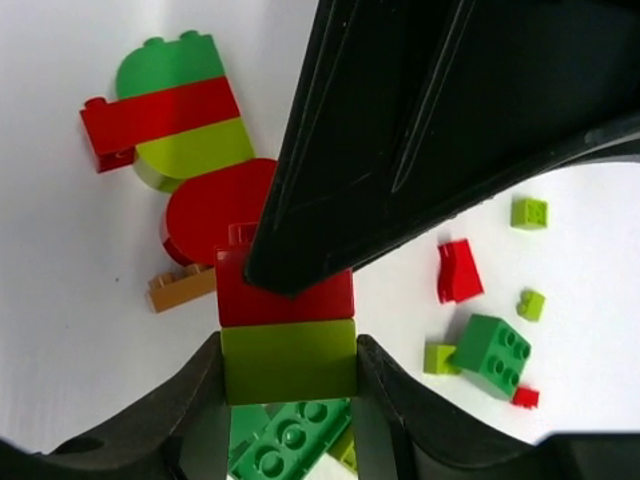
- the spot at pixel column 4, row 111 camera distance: 0.222 metres
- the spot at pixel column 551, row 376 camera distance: 0.318 metres
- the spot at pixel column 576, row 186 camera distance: 0.343 metres
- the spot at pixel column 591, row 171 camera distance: 0.350 metres
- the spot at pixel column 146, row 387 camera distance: 0.229 metres
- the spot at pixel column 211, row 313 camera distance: 0.245 metres
